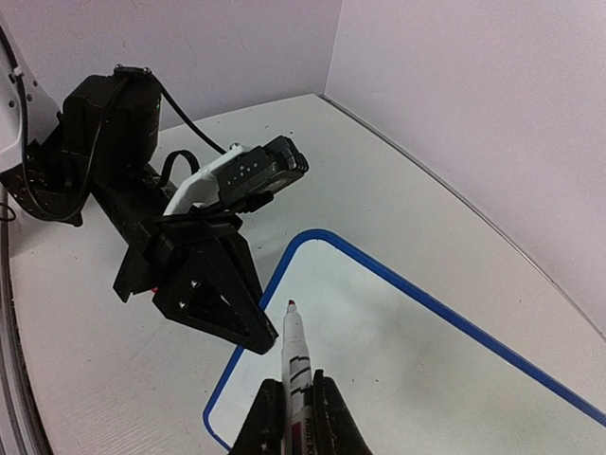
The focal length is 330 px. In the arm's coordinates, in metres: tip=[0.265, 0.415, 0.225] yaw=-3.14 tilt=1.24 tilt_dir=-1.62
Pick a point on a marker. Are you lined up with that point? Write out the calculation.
Marker: at (294, 353)
Where the gripper would land, going straight down: (303, 391)
Gap right in the picture: about -0.002 m
Gap up in the picture: about 0.014 m
Picture right, in the arm's axes = (cos(yaw), sin(yaw)) = (cos(-3.14), sin(-3.14)) = (-1.000, -0.002)
Picture up, in the arm's axes = (-sin(yaw), cos(yaw)) = (0.002, -1.000)
Move = gap right * picture right + gap up * picture up = -0.002 * (-1.000, -0.002) + 0.014 * (0.002, -1.000) = (0.002, -0.014) m
Goal = tip + move = (0.265, 0.415) + (0.002, -0.014) = (0.267, 0.401) m
Distance to move = sqrt(0.002^2 + (-0.014)^2) = 0.014 m
Lined up (within 0.02 m)? 0.014 < 0.02, so yes
